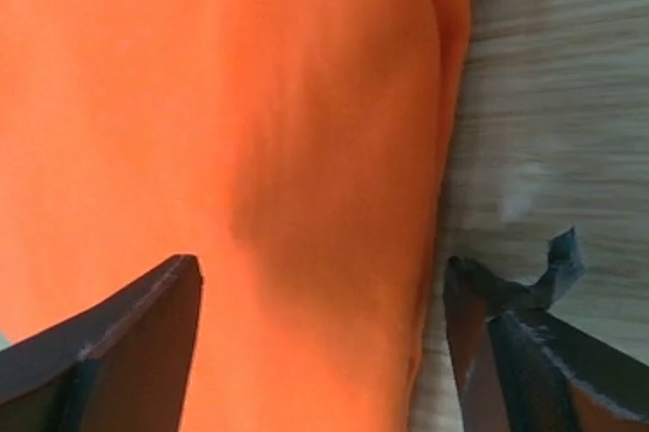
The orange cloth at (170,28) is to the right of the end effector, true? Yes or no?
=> no
